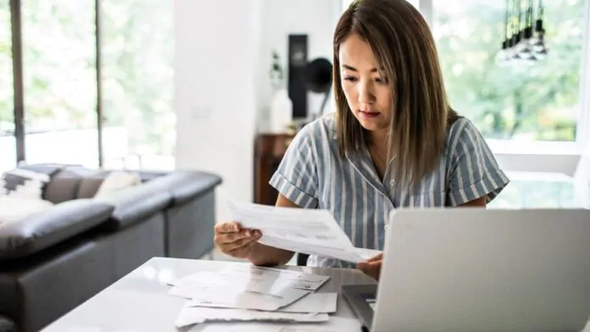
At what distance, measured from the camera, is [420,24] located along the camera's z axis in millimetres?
1167

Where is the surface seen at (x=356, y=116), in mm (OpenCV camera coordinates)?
(126, -102, 1215)

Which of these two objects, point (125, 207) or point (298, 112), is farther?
point (298, 112)

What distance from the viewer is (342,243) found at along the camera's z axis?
87cm

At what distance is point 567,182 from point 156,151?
10.4 ft

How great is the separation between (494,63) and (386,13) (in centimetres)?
357

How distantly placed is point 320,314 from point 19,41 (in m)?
4.04

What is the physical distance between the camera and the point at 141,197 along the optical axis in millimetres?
2578

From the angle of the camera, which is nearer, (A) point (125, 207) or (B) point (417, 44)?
(B) point (417, 44)

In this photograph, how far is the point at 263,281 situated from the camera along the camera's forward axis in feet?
3.50

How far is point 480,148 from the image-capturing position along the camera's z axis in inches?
48.8

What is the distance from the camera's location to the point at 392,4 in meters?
1.17

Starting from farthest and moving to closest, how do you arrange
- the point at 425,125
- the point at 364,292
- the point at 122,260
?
1. the point at 122,260
2. the point at 425,125
3. the point at 364,292

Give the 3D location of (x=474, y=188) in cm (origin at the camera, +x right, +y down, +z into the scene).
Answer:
(37, 5, 121)

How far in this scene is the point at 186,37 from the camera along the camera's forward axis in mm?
4297

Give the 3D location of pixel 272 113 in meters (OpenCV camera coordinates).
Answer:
(-0.16, -0.38, 4.34)

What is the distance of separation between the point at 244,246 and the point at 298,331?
0.30m

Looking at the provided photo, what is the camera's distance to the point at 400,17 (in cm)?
115

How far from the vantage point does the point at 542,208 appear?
68 cm

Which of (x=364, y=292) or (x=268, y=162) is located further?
(x=268, y=162)

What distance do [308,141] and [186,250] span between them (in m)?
2.03

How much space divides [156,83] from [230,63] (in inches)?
37.9

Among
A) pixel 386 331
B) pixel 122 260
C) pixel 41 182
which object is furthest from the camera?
pixel 41 182
